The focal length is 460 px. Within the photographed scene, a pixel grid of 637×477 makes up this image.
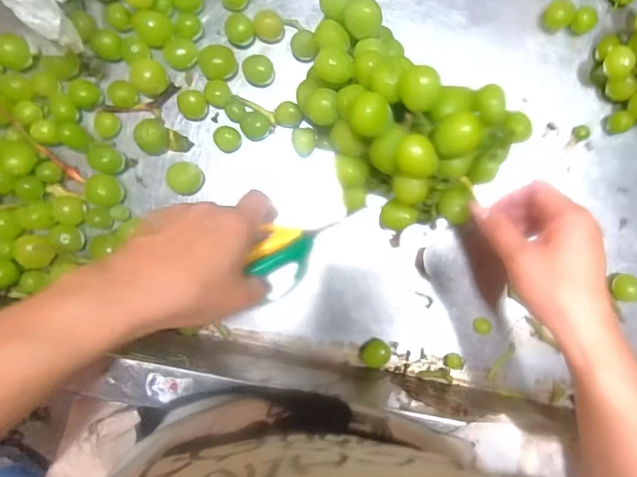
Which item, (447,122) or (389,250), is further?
(389,250)

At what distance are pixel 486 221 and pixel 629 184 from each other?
21.3cm

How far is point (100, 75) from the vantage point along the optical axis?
42.1cm

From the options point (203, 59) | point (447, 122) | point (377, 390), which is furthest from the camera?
point (203, 59)

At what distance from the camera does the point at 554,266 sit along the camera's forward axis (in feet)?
0.86

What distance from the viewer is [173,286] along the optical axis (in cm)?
28.0

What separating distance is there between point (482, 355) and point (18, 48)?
17.82 inches

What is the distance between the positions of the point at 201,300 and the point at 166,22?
0.24m

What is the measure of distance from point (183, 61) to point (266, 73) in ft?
0.22

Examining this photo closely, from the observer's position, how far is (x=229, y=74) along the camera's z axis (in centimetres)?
40.5

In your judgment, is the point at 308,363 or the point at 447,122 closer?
the point at 447,122

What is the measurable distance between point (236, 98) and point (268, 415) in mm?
258

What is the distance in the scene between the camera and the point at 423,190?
0.32 m

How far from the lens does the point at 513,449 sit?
320 millimetres

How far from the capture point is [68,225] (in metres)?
0.42

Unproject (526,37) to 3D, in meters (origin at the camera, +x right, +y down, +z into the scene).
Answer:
(0.193, -0.187, 0.402)

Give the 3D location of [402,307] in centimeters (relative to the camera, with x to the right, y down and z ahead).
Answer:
(7.7, 6.2, 40.4)

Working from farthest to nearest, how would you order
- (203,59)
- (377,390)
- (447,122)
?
(203,59) → (377,390) → (447,122)

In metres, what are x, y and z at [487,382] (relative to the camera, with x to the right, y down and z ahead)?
(0.157, 0.134, 0.402)

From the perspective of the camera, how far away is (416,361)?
40.3 cm

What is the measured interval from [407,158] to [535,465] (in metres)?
0.25

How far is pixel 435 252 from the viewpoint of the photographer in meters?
0.40

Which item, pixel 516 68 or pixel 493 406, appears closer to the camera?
pixel 493 406
